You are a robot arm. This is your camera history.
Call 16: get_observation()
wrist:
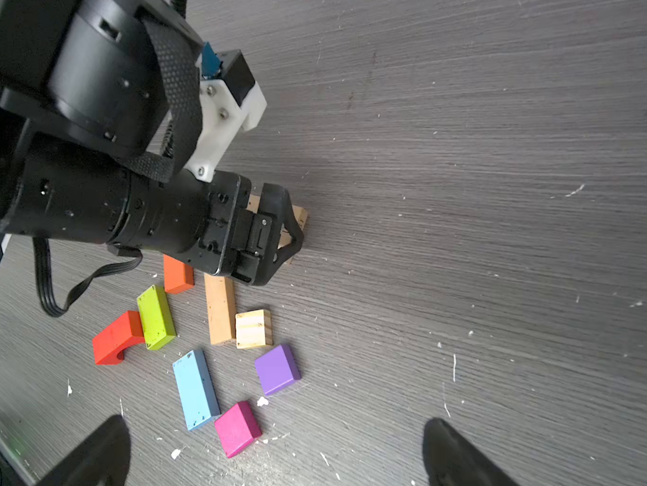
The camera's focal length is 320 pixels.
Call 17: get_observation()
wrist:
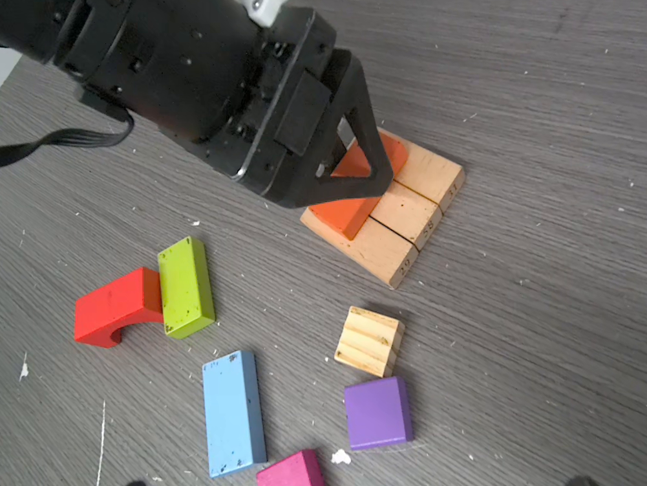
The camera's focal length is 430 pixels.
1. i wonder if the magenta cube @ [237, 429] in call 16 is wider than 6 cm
no
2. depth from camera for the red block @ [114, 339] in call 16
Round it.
The red block @ [114, 339] in call 16 has a depth from the camera of 34 cm.
